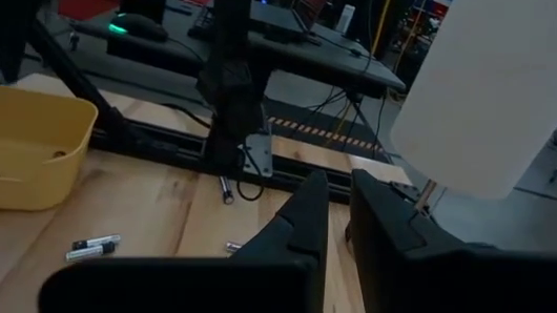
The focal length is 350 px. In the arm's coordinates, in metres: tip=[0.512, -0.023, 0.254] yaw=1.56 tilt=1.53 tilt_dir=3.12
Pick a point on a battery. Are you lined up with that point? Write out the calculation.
Battery: at (112, 238)
Going straight down, the gripper lands: below the picture
Offset right in the picture ≈ -0.137 m
Offset up in the picture ≈ 0.193 m
Picture right, in the arm's axes = (cos(yaw), sin(yaw)) = (cos(1.56), sin(1.56)) = (0.011, 1.000)
Picture up, in the arm's axes = (-sin(yaw), cos(yaw)) = (-1.000, 0.011)
Move = offset right × picture right + offset up × picture up = -0.137 × (0.011, 1.000) + 0.193 × (-1.000, 0.011) = (-0.195, -0.135) m
New position = tip + move = (0.512, -0.023) + (-0.195, -0.135) = (0.317, -0.158) m
Distance to move = √((-0.195)² + (-0.135)²) = 0.237 m
Lined up (within 0.02 m)? 0.237 ≥ 0.02, so no
